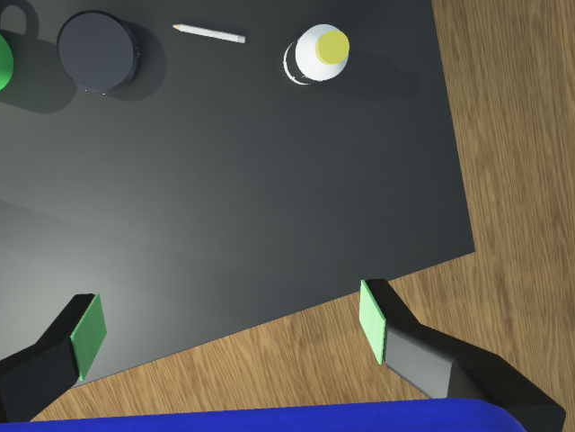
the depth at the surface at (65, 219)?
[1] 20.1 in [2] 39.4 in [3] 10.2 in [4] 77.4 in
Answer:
[1] 20.1 in
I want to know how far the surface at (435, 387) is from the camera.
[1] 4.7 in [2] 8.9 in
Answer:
[1] 4.7 in
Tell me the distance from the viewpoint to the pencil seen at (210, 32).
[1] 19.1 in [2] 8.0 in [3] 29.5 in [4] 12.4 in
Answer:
[1] 19.1 in
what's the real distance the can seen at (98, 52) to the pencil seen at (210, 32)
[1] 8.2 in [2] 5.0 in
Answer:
[2] 5.0 in
